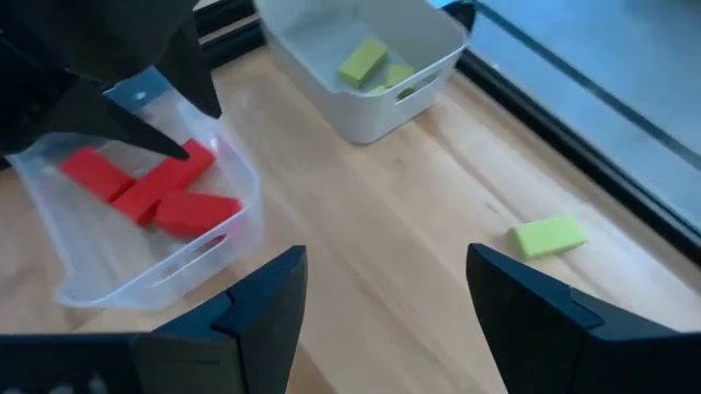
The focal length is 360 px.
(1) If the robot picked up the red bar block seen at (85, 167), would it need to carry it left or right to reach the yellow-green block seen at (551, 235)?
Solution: right
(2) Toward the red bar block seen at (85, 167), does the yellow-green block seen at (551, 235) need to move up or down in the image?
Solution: up
